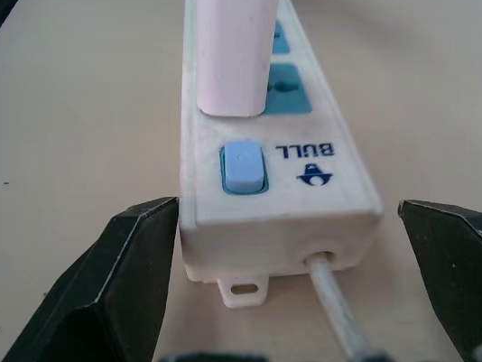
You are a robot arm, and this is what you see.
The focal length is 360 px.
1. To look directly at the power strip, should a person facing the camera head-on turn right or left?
left
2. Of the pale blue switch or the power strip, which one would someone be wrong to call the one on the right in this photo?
the pale blue switch
